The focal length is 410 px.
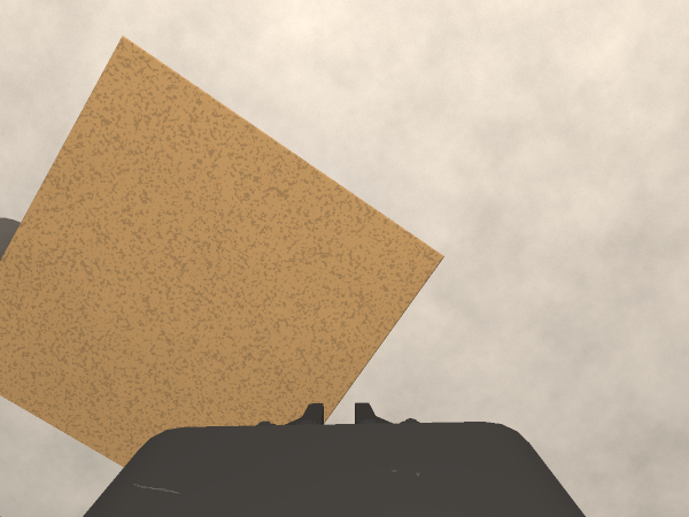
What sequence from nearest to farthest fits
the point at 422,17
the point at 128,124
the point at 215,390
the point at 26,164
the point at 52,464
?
the point at 128,124
the point at 215,390
the point at 422,17
the point at 26,164
the point at 52,464

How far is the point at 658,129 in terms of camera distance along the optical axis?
28.8cm

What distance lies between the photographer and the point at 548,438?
32.6cm

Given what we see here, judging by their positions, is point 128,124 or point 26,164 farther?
point 26,164

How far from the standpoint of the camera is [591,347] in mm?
314

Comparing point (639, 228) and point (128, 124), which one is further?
point (639, 228)

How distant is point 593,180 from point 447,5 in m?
0.16

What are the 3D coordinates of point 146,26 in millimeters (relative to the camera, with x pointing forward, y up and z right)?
(288, 162, -138)

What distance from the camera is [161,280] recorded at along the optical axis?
0.22 metres

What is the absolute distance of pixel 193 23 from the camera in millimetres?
286

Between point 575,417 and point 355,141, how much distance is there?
280mm

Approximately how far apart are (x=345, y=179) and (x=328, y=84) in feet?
0.22

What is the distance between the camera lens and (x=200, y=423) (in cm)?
23.6

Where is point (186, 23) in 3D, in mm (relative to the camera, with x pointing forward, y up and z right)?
(286, 164, -110)

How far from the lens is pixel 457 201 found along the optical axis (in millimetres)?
300

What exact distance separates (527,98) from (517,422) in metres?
0.25

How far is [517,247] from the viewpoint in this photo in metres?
0.30
